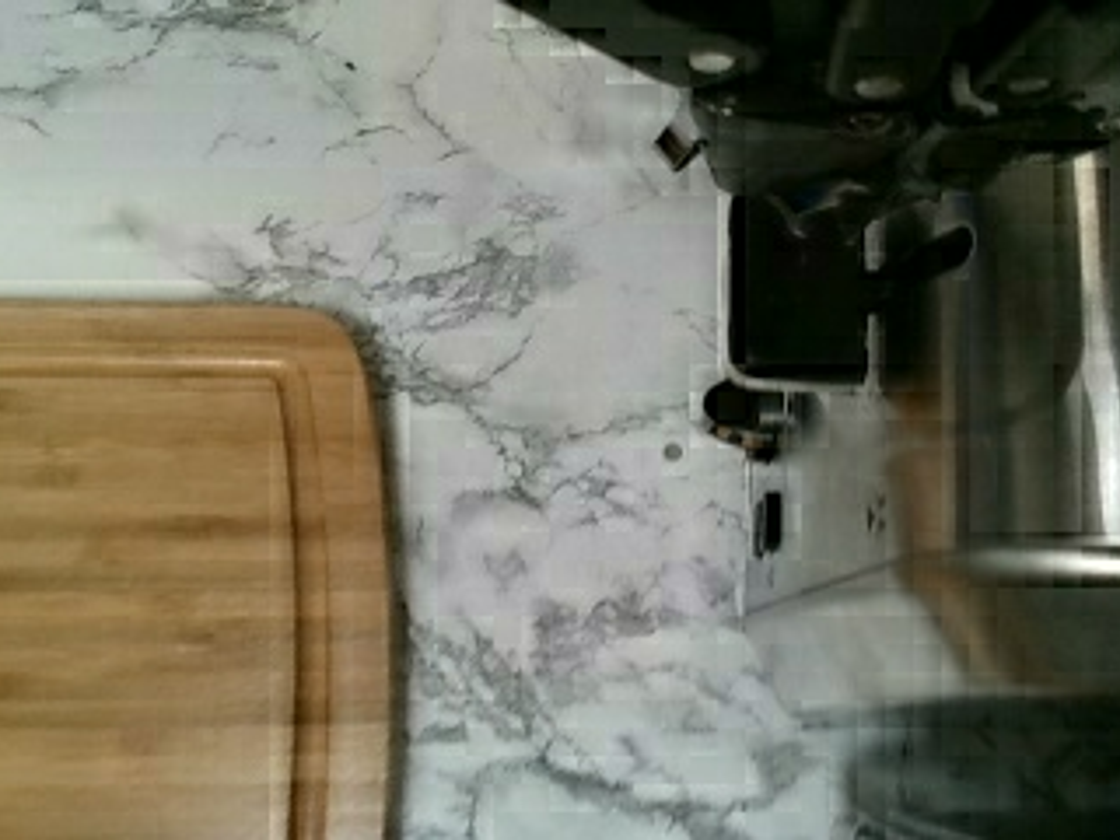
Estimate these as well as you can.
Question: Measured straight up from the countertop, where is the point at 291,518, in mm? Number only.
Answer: 19

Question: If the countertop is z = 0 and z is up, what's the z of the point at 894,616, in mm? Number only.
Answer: 140

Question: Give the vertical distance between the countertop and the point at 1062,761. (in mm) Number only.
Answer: 0

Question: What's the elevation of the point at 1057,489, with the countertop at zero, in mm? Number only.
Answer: 174

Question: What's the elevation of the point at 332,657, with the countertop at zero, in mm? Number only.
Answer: 18

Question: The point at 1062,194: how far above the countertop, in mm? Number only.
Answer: 182

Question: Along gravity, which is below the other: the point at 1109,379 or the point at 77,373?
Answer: point at 77,373

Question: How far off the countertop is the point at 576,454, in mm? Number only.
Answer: 0

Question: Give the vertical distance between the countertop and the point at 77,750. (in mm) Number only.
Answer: 20

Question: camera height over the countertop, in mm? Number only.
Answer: 341

